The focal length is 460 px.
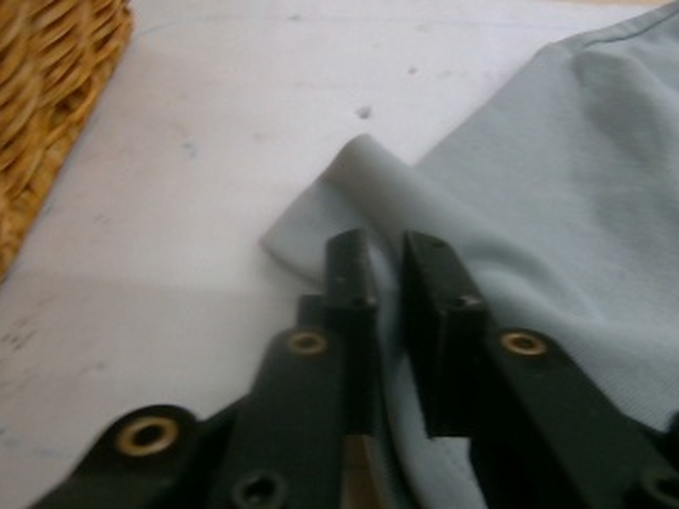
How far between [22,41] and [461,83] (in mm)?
136

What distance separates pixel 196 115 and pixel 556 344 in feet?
0.431

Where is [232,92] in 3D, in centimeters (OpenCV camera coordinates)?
(-3.8, -5.7, 16.2)

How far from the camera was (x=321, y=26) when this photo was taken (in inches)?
7.55

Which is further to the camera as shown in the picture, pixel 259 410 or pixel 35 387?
pixel 35 387

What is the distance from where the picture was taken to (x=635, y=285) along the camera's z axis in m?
0.103

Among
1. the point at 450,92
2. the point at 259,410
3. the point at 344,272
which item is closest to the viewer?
the point at 259,410

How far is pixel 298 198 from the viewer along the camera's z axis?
0.406ft

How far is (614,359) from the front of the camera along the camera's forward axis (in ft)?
0.294

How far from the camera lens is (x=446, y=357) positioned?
73 mm

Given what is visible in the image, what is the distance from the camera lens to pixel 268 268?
11.5 centimetres

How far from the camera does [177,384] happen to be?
0.099 m

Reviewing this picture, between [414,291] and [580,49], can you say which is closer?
[414,291]

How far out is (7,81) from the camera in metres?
0.098

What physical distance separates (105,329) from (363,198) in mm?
69

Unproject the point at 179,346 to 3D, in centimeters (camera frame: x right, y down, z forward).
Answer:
(-3.6, 2.1, 10.4)

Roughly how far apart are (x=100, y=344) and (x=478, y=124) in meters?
0.125

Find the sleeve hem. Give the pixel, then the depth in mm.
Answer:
[355,177], 121 mm
